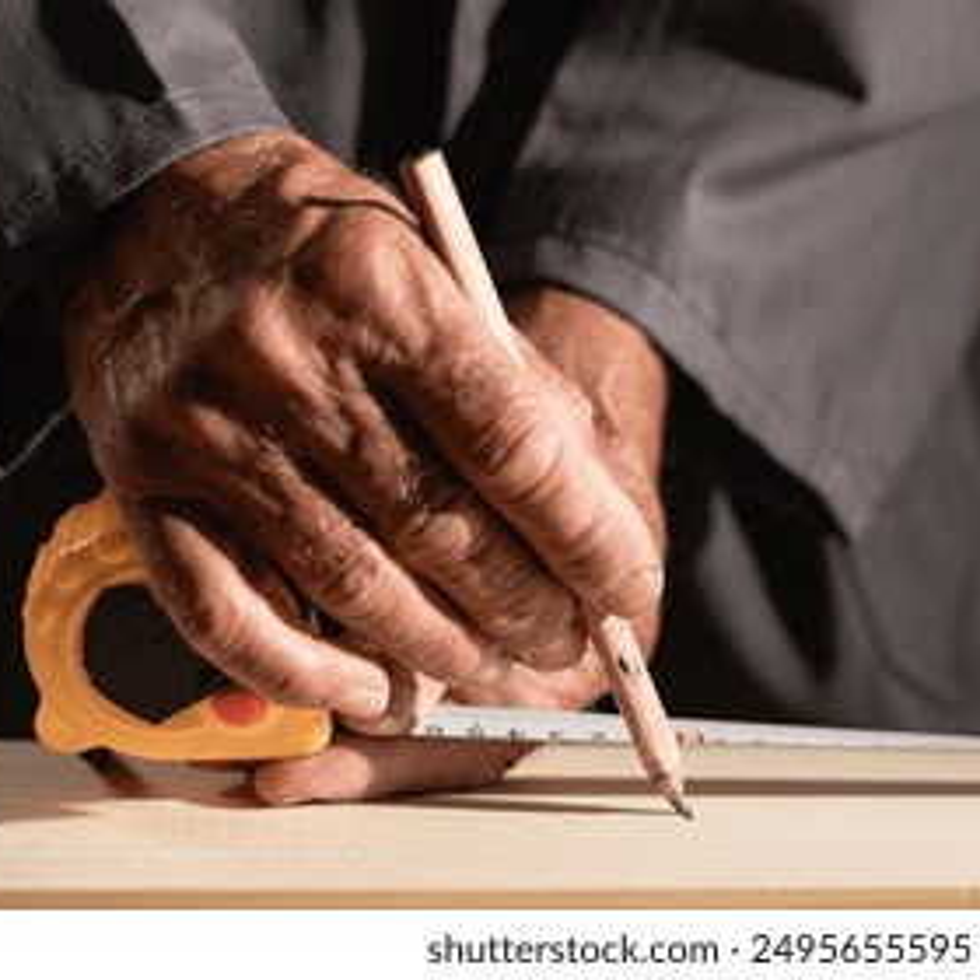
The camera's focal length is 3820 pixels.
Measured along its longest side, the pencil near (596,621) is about 165 mm.
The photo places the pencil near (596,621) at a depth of 898 mm.
